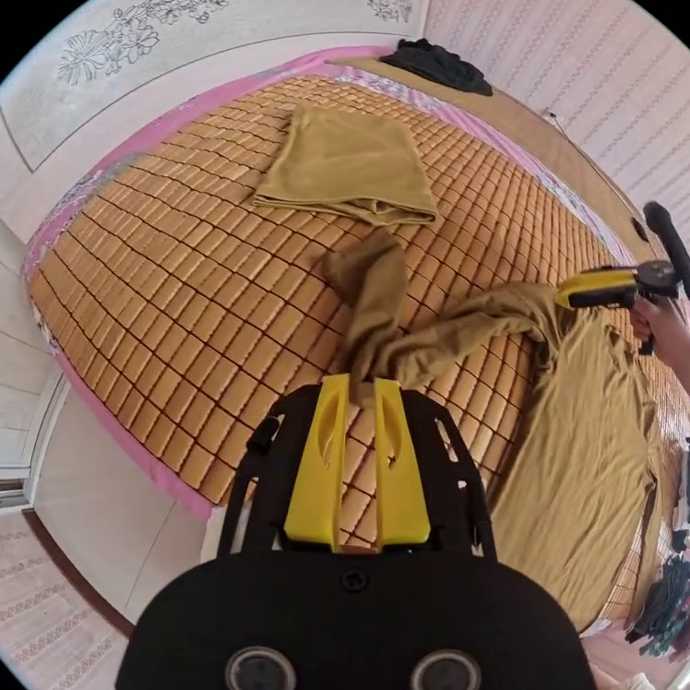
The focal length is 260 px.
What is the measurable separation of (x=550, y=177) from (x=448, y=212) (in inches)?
22.01

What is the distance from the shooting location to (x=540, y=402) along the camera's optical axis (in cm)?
27.4

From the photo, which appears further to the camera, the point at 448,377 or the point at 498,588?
the point at 448,377

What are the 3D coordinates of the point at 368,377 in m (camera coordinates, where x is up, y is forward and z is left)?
(-0.033, 0.264, -0.024)

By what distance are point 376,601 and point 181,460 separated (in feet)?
0.858

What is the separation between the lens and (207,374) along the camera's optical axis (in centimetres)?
25.0

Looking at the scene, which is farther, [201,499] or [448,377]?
[448,377]

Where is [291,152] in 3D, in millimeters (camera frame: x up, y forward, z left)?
(317, 363, 93)

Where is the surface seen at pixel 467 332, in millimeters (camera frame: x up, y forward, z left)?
(17, 288, -144)

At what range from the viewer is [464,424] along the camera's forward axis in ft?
0.859

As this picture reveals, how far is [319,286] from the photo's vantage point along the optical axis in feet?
0.967

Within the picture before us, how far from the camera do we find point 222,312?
10.75 inches

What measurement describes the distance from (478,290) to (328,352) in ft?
0.736

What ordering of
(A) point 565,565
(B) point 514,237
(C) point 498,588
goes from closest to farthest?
(C) point 498,588, (A) point 565,565, (B) point 514,237

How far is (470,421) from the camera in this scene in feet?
0.867

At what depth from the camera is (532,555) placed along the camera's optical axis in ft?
0.698

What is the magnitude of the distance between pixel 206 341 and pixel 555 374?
0.450 m

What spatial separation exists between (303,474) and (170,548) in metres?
0.993

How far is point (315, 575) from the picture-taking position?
0.041 m

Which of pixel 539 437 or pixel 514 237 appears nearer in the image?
pixel 539 437

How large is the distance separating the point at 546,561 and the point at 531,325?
13.66 inches

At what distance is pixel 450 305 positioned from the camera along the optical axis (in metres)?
0.310

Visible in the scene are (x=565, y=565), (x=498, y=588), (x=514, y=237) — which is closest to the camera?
(x=498, y=588)
